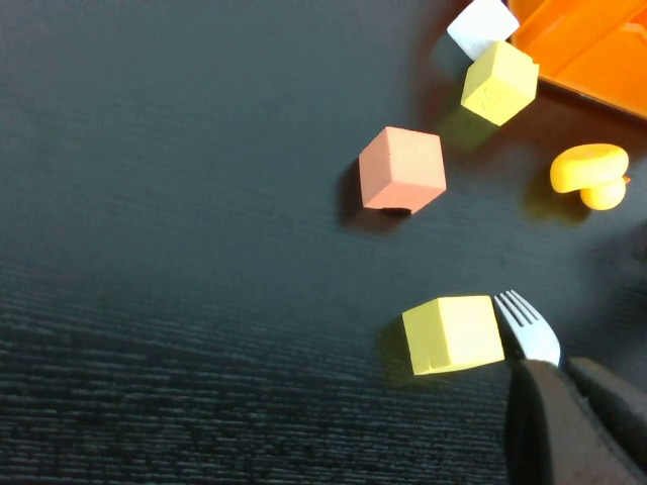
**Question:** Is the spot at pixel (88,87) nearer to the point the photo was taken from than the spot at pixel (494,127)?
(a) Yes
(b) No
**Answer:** a

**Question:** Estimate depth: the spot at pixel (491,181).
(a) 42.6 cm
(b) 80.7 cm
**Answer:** a

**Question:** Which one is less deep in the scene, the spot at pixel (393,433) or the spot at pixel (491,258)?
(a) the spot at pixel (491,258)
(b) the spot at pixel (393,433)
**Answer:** b

